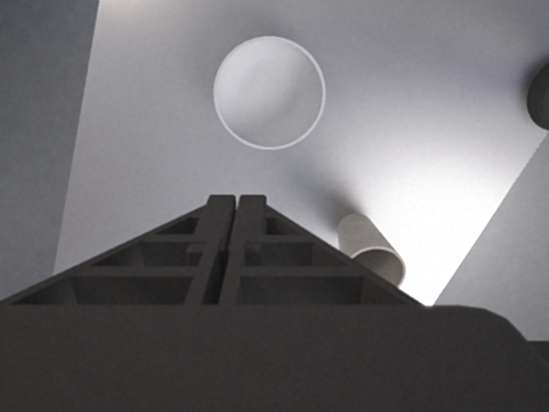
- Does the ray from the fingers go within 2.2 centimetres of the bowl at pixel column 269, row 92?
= Yes.
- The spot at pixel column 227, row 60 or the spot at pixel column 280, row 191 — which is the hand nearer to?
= spot at pixel column 227, row 60
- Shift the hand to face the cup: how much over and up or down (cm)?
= 11.0 to the right, 15.0 down
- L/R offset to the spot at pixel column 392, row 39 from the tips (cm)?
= 13.8 to the right
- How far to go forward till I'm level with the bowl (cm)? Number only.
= 27.8
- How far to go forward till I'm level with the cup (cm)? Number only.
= 21.0
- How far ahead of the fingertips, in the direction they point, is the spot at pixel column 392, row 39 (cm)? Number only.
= 28.2
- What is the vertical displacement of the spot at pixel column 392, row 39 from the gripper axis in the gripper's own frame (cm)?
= 4.9 up
